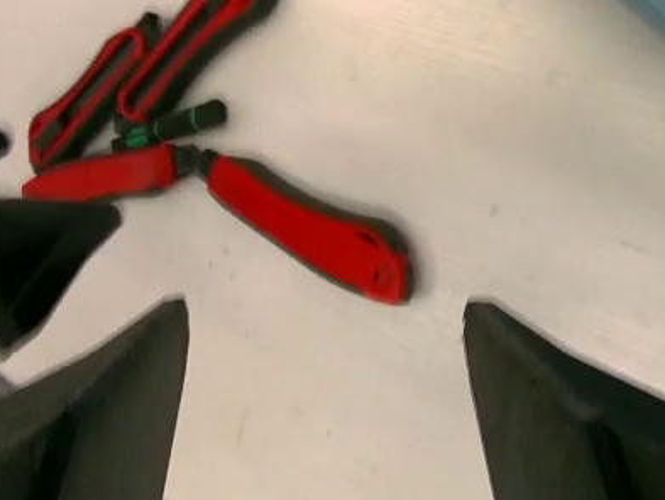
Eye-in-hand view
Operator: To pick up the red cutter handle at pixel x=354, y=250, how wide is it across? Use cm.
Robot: I'd put it at 3.2 cm.
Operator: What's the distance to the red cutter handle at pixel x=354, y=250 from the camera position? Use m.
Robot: The red cutter handle at pixel x=354, y=250 sits about 0.333 m away.
